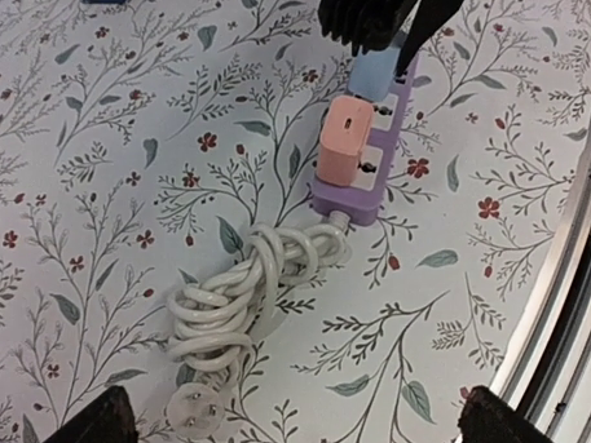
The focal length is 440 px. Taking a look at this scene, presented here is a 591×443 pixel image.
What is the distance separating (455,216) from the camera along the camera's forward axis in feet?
1.026

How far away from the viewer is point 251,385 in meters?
0.283

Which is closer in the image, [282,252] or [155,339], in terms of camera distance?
[282,252]

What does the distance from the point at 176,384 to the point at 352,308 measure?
0.133m

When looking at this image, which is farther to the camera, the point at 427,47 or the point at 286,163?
the point at 427,47

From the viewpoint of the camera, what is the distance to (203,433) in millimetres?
270

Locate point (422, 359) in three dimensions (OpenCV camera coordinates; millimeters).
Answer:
(85, 94, 280)

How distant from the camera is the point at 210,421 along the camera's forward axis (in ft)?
0.892

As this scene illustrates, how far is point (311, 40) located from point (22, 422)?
411 millimetres

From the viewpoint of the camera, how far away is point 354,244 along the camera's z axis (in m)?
0.311

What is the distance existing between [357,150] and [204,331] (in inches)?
5.54

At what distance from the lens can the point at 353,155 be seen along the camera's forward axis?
0.254 m

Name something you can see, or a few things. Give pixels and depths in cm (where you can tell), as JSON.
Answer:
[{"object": "purple power strip", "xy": [361, 195], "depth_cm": 29.1}, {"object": "white cord", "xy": [242, 293]}]

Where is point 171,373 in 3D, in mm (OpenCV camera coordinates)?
(-86, 108, 289)

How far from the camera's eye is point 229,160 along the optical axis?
13.48 inches

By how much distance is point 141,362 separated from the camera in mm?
292

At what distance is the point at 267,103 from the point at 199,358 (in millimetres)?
211
